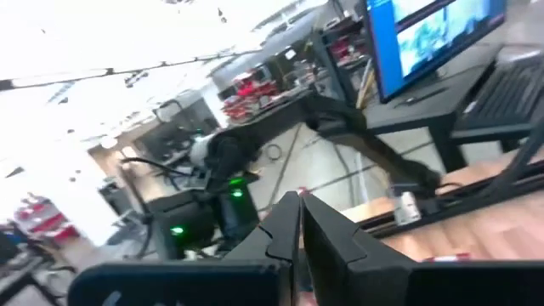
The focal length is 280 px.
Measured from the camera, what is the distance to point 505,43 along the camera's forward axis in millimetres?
1065

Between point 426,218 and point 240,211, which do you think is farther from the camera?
point 426,218

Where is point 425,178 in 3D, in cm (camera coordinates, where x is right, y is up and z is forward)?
(35.0, -5.2, 63.5)

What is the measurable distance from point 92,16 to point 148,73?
114.0cm

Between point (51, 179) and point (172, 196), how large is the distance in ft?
17.90

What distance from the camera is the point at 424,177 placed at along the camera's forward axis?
63.4 cm

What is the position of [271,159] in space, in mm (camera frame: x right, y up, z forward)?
(-51, -65, 4823)

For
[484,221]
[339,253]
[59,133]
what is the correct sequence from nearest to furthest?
[339,253] < [484,221] < [59,133]

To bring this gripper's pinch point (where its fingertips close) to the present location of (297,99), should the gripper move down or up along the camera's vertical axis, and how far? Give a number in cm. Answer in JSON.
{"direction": "up", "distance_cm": 11.2}

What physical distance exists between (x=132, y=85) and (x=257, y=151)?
5.10 m

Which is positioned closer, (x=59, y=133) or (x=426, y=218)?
(x=426, y=218)

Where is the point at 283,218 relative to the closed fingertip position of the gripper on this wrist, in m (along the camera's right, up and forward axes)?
(-0.007, 0.000, -0.028)

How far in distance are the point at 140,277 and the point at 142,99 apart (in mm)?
5409

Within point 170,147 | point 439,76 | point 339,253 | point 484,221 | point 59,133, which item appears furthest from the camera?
point 59,133

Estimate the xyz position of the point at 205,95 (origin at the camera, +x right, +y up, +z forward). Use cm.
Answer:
(-126.2, 109.4, 501.5)

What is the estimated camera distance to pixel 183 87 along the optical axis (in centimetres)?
491.6

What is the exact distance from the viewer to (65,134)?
455.4 centimetres

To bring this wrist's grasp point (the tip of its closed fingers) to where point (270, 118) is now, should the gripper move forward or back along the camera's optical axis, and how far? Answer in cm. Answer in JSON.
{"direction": "forward", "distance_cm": 30.2}

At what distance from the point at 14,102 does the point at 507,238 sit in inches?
230.34

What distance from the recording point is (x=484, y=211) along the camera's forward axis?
60.4 centimetres

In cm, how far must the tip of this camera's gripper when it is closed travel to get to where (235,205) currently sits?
25.0

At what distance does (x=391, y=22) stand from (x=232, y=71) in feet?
14.63

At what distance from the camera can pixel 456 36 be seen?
91.7cm

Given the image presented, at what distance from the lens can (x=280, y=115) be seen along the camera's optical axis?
1.390 feet

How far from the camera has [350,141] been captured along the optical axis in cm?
52.0

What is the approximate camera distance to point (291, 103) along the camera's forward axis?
439 mm

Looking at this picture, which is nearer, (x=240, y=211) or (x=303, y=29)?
(x=240, y=211)
